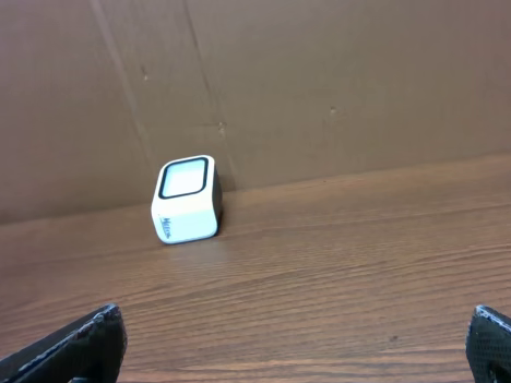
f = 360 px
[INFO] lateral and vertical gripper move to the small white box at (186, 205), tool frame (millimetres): left by 152 / down by 147
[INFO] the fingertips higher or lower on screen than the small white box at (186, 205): lower
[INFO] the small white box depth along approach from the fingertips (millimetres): 368
